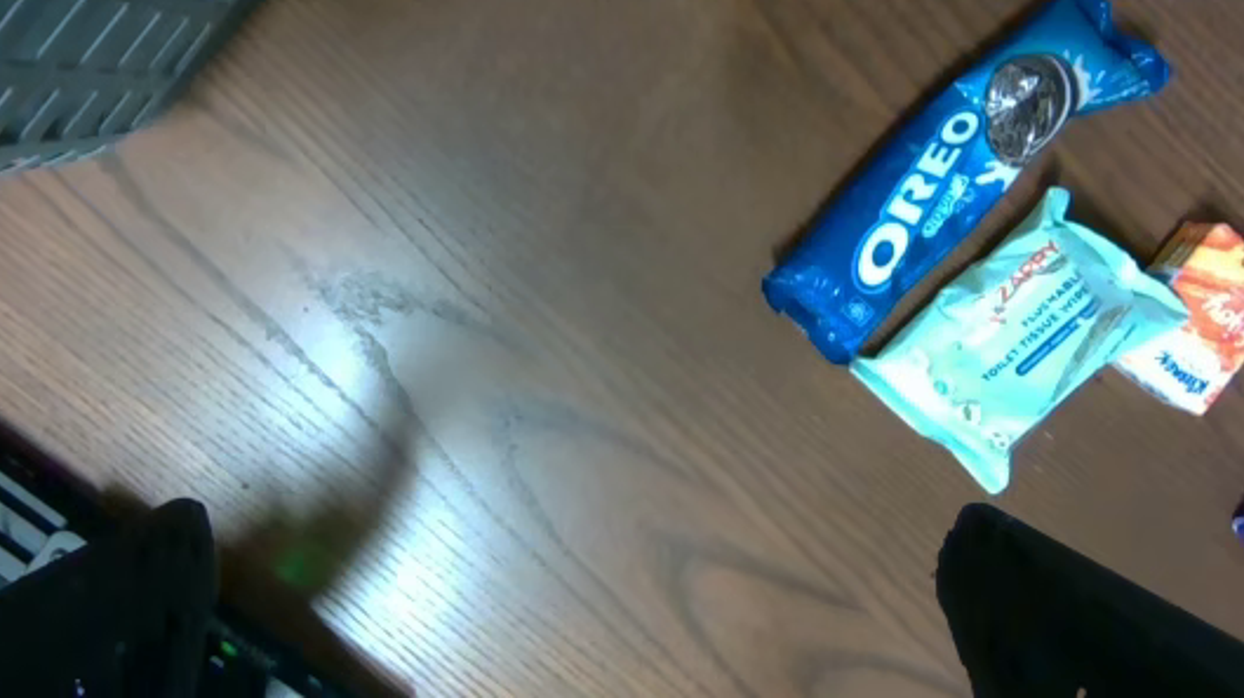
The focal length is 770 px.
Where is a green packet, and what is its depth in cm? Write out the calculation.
Position in the image: (1054, 306)
Edges: (920, 433), (1121, 249)
Size in the image = √((1121 - 920)² + (433 - 249)²) = 273 px
Actual size ≈ 11.5 cm
Depth = focal length · actual size / size in the image = 770 · 11.5 / 273 = 32.4 cm
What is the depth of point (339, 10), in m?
0.349
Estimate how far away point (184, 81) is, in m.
0.334
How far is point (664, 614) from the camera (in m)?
0.391
